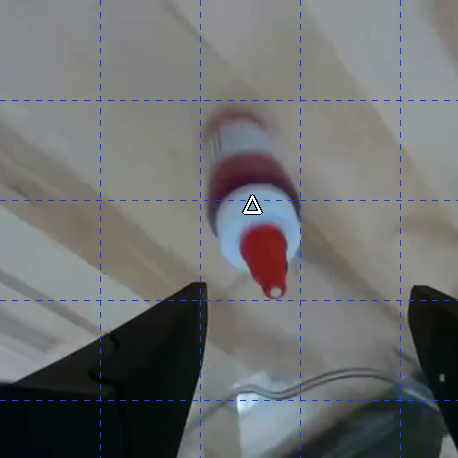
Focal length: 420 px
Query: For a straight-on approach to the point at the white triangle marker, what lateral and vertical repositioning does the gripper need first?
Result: 0.7 in to the left and 0.6 in up in the end effector's frame.
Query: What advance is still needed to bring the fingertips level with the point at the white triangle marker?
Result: I'd say 1.3 in.
